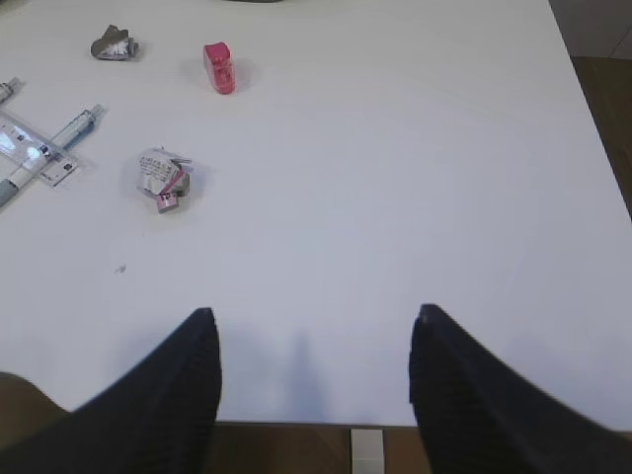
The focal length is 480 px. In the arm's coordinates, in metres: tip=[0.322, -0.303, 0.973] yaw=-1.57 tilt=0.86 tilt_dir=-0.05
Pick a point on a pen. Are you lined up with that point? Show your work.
Pen: pixel (82, 123)
Spot straight below the gripper: (289, 394)
Offset right in the picture ≈ -0.170 m
Offset up in the picture ≈ 0.210 m
Picture right, in the arm's axes = (cos(yaw), sin(yaw)) = (cos(-1.57), sin(-1.57)) = (0.001, -1.000)
Picture up, in the arm's axes = (-sin(yaw), cos(yaw)) = (1.000, 0.001)
Move = offset right * picture right + offset up * picture up = -0.170 * (0.001, -1.000) + 0.210 * (1.000, 0.001) = (0.210, 0.170) m
Target = tip + move = (0.322, -0.303) + (0.210, 0.170) = (0.532, -0.133) m
Distance to move = sqrt(0.210^2 + 0.170^2) = 0.270 m
Lined up (within 0.02 m)? 0.270 >= 0.02, so no
